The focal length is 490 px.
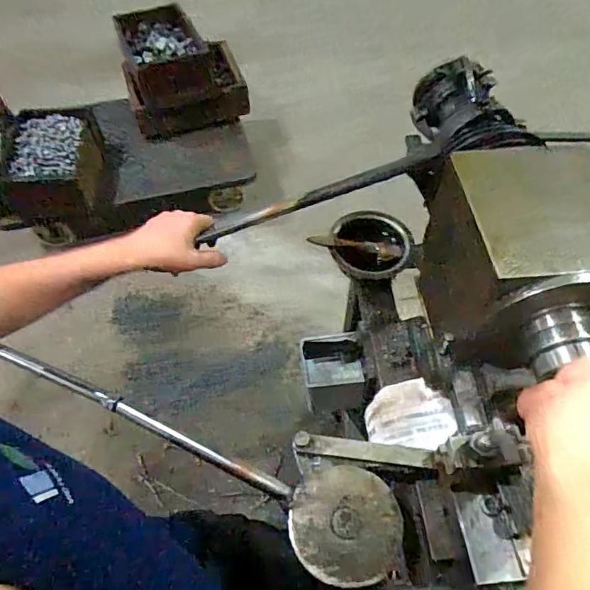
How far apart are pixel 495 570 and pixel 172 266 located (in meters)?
0.423

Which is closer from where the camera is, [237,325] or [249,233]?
[237,325]

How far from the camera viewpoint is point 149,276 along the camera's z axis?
5.714ft

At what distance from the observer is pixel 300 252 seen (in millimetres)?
1844

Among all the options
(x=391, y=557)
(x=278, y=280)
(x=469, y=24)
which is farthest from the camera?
(x=278, y=280)

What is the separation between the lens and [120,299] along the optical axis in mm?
1662

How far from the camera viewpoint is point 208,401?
1.466 metres

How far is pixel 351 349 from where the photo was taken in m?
0.778

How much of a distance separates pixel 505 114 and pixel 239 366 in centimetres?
113.3

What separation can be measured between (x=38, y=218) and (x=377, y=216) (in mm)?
1194

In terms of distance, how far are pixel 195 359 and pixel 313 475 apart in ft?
3.788

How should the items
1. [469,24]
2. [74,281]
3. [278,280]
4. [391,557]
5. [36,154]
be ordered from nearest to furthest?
[391,557] → [74,281] → [469,24] → [36,154] → [278,280]

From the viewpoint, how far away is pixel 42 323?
61.33 inches

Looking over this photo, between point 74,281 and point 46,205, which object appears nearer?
point 74,281

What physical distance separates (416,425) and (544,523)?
14.32 inches

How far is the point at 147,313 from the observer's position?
1671 millimetres

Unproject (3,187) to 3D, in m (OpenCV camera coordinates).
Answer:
(-0.892, -0.329, 1.511)

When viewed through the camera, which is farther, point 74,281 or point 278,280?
point 278,280

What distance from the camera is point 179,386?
4.931 ft

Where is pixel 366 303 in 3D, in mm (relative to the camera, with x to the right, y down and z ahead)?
(123, 15, 843)

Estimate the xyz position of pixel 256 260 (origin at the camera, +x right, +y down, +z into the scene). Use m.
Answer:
(-0.143, -0.127, 1.820)

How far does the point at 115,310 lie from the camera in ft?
5.337

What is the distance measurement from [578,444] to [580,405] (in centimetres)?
2.9
